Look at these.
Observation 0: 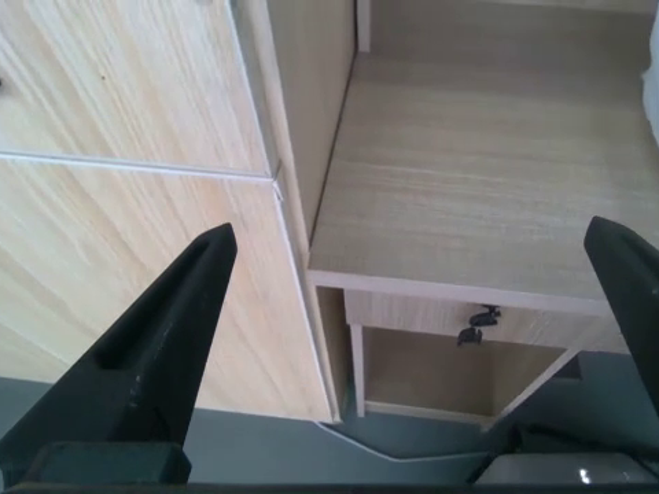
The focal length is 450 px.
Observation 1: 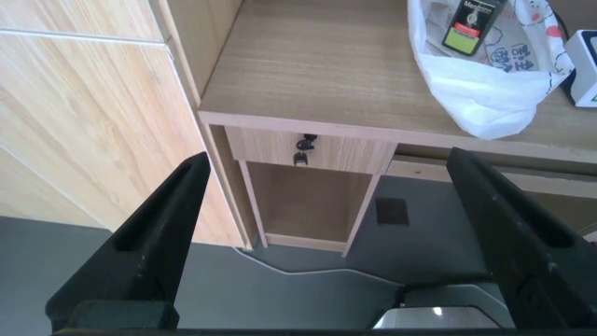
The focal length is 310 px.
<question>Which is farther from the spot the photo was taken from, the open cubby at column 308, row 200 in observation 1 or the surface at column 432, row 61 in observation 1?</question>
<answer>the open cubby at column 308, row 200 in observation 1</answer>
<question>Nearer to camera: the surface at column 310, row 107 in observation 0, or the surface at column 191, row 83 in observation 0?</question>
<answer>the surface at column 191, row 83 in observation 0</answer>
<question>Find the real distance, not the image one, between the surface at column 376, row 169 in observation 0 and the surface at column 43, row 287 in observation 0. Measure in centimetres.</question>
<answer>about 40.4 cm</answer>
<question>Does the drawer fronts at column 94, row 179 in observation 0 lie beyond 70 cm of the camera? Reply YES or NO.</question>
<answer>NO</answer>
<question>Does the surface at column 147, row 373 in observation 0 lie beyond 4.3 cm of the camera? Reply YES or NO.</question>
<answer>YES</answer>
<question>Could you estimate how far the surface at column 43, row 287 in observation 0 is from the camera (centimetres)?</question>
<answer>about 54.2 cm</answer>
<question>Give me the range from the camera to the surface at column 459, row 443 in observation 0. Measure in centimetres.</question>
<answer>about 97.7 cm</answer>
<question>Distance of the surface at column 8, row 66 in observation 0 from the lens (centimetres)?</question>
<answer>about 27.6 cm</answer>
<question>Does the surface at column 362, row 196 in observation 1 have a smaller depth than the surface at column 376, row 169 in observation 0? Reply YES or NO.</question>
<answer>NO</answer>
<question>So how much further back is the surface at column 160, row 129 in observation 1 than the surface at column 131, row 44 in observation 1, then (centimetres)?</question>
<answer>about 13.8 cm</answer>
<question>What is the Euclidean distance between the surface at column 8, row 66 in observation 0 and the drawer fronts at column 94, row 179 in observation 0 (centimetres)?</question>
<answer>about 9.2 cm</answer>
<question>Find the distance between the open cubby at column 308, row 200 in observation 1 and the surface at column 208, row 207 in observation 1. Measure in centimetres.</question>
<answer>about 38.1 cm</answer>
